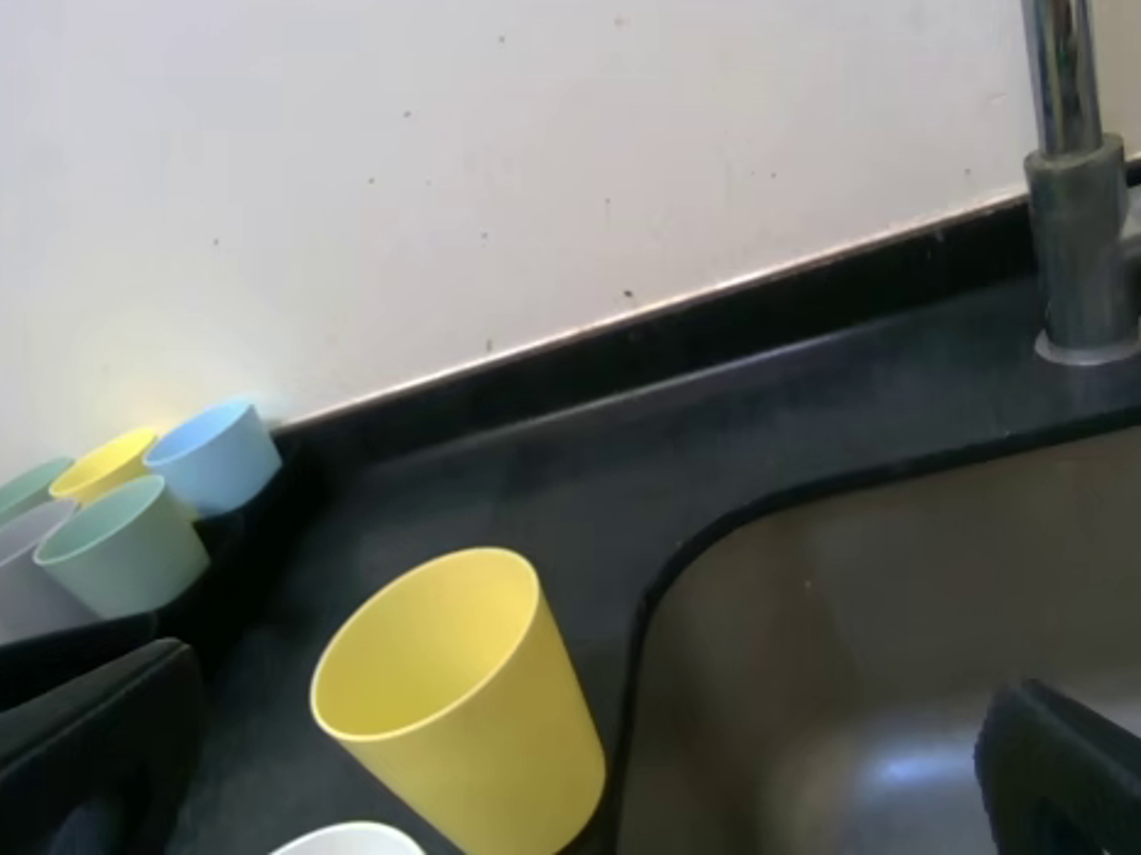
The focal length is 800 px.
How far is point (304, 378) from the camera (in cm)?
56.0
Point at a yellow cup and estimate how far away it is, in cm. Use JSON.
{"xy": [434, 625], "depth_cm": 27.5}
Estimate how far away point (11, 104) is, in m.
0.500
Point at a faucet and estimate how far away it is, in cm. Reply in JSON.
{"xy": [1103, 226], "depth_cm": 33.1}
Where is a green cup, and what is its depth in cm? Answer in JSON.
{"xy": [123, 557], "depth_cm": 42.3}
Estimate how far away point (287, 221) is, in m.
0.507
